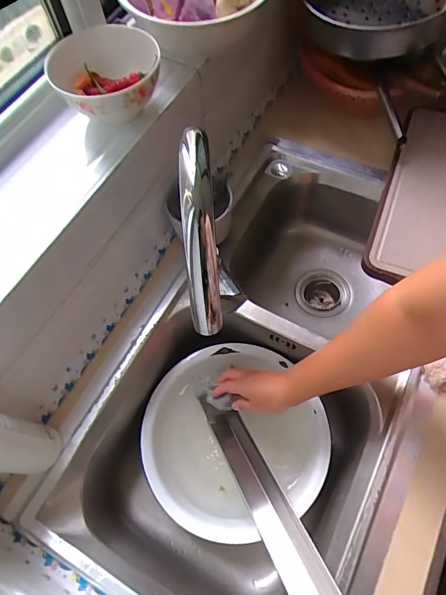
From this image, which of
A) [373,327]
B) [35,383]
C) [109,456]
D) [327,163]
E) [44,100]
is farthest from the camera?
[327,163]

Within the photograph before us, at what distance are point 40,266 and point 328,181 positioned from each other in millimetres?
511

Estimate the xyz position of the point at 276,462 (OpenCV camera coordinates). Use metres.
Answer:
(0.089, 0.278, 0.653)

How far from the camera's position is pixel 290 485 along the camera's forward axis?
615 millimetres

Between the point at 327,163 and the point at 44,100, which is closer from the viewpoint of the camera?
the point at 44,100

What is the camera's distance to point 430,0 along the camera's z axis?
648 mm

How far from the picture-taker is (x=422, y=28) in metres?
0.584

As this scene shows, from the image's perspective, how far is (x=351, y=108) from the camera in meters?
0.729

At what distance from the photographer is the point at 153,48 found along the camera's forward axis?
0.538 meters

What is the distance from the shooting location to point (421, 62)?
0.650 meters

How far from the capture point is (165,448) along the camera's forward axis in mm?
659

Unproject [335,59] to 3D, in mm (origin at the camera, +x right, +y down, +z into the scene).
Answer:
(196, -412, 678)

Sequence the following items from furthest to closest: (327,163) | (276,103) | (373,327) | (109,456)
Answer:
(276,103) > (327,163) > (109,456) > (373,327)

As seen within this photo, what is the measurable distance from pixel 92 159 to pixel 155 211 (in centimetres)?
13.3

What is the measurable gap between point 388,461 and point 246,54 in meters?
0.617

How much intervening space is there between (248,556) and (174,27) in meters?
0.772

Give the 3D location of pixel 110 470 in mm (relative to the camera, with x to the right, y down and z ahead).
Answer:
(-175, 270, 609)

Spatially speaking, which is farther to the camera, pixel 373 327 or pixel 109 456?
pixel 109 456

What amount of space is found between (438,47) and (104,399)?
2.468ft

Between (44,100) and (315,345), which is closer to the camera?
(44,100)

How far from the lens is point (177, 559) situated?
1.953 ft

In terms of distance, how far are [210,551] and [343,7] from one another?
93.1 centimetres

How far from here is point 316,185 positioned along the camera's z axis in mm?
742
